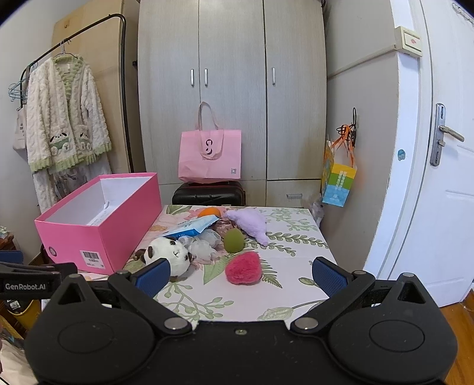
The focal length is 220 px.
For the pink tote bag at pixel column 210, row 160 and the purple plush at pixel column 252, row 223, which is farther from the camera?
the pink tote bag
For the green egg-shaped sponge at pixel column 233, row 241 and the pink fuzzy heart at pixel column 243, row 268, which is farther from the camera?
the green egg-shaped sponge
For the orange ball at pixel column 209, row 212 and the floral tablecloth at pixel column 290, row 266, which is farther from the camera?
the orange ball
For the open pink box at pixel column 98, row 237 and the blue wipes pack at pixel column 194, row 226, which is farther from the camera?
the blue wipes pack
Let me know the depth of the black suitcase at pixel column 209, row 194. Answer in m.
1.053 m
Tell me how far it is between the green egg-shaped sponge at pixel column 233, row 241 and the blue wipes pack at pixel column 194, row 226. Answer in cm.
8.2 cm
